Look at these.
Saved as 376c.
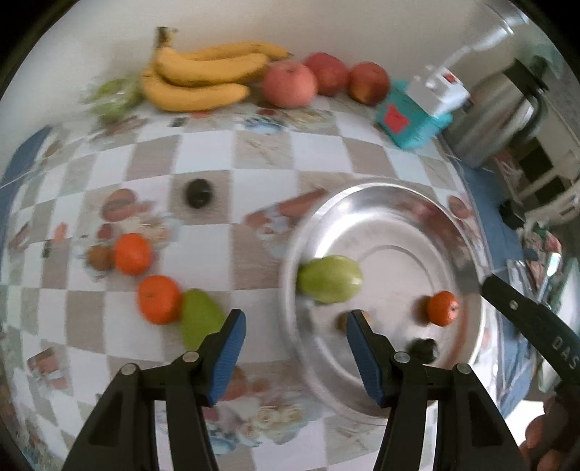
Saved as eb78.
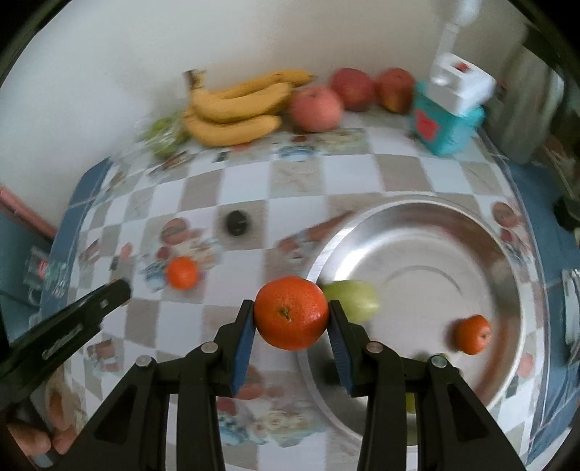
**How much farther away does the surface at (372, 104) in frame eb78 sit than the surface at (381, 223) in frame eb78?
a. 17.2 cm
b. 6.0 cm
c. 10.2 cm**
c

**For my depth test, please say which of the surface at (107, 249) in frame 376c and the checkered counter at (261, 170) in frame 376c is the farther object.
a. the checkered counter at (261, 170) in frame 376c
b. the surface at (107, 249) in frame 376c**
a

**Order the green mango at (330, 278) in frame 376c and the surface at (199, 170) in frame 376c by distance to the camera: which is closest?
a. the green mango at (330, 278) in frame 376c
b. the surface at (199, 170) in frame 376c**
a

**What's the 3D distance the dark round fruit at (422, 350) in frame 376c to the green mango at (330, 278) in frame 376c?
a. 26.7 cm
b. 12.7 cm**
b

